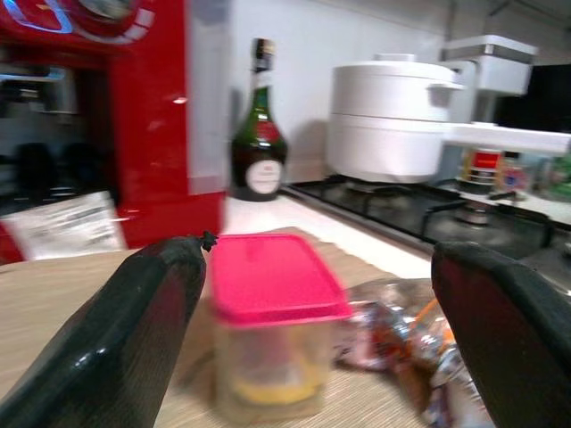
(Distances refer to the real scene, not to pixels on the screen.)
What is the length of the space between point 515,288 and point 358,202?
0.471 m

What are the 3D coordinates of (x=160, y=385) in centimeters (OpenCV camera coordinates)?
(-2.6, 3.5, 7.3)

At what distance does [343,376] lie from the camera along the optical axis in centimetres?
20.3

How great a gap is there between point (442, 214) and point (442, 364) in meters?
0.353

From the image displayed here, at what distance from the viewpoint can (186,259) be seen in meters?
0.084

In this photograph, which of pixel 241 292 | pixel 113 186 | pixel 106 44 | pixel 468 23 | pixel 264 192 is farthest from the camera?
pixel 468 23

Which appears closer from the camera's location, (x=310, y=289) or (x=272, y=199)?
(x=310, y=289)

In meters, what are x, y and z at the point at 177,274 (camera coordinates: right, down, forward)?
(-0.024, 0.013, 0.079)

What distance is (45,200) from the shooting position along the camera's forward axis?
1.159ft

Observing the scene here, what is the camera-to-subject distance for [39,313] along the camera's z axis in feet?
0.803

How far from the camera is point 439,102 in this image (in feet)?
1.693

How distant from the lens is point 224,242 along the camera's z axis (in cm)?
21.8

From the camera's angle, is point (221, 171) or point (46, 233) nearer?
point (46, 233)

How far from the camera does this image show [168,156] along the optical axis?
350 millimetres

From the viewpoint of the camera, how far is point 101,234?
0.326m

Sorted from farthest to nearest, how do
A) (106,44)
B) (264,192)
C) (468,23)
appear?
1. (468,23)
2. (264,192)
3. (106,44)

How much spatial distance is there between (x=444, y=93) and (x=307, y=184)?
26.0 centimetres

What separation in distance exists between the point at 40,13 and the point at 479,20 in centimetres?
102.3

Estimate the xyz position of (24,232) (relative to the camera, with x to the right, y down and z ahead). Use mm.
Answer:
(-218, 15, 296)

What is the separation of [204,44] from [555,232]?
463mm

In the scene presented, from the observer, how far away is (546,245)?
16.14 inches

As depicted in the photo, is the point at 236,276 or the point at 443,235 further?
the point at 443,235

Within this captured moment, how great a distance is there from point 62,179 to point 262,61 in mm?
307
